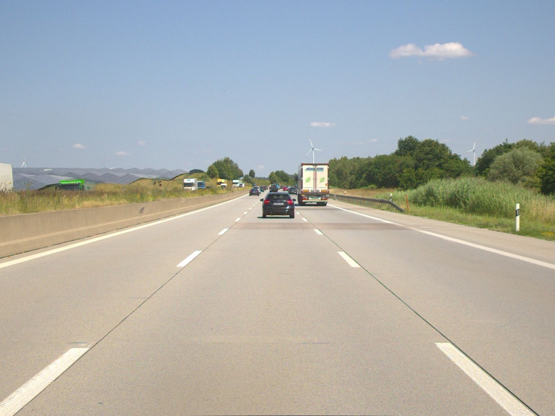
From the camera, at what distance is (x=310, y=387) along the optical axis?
362 inches

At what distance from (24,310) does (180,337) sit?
3414mm

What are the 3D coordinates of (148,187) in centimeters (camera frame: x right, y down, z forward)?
(-675, -107, 6232)

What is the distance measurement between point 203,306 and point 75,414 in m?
7.37

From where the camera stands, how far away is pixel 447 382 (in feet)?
31.5

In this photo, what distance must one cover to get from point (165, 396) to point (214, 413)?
0.81 metres

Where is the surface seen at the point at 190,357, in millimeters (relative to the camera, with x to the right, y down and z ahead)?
(-785, 1343, 10735)

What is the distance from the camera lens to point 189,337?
12204mm

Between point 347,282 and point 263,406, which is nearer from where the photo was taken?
point 263,406

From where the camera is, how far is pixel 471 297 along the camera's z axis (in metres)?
17.0

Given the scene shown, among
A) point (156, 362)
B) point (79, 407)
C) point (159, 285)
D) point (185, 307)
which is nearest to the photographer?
point (79, 407)

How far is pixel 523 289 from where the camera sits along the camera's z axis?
60.1ft

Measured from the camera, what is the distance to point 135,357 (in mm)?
10793

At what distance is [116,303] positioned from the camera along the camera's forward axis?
624 inches

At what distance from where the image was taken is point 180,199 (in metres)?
71.3

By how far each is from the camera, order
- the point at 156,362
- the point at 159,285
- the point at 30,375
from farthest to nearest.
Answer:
the point at 159,285 → the point at 156,362 → the point at 30,375

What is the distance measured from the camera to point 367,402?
8678 millimetres

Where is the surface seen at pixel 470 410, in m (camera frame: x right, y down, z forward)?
(1.33, 1.40, 8.22)

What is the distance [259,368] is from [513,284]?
981 cm

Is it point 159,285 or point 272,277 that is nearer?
point 159,285

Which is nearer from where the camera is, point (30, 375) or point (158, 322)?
point (30, 375)

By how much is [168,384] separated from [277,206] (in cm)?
5395

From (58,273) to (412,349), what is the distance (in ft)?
36.4
